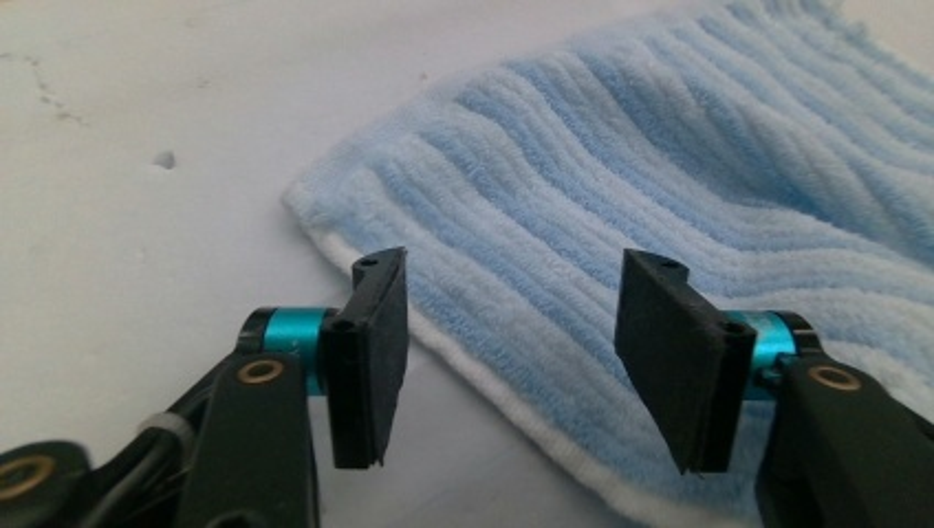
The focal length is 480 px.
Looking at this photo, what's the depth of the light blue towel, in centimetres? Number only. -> 15.3
